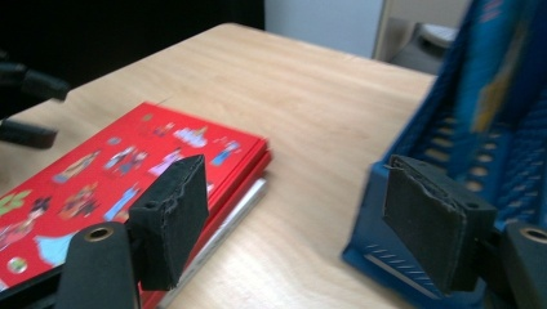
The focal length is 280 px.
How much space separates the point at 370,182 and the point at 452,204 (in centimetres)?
10.2

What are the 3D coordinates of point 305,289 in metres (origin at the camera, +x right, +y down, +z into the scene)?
(0.024, 0.099, 0.205)

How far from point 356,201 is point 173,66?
380 mm

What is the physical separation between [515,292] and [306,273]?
176 millimetres

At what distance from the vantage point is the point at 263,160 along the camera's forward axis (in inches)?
10.44

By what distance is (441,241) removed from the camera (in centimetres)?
7.1

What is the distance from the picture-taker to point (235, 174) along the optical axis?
9.40 inches

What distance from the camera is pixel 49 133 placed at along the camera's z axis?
265 mm

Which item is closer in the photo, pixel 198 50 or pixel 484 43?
pixel 484 43

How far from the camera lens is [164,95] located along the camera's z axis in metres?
0.406

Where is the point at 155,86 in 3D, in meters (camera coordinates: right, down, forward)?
(-0.179, -0.104, 0.427)

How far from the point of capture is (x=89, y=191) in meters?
0.236

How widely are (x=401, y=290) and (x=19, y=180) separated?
1.241 feet

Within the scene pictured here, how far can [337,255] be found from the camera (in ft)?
0.731

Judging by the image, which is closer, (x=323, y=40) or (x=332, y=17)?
(x=332, y=17)

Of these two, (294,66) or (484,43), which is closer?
(484,43)

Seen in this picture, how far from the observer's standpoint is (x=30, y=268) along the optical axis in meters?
0.191
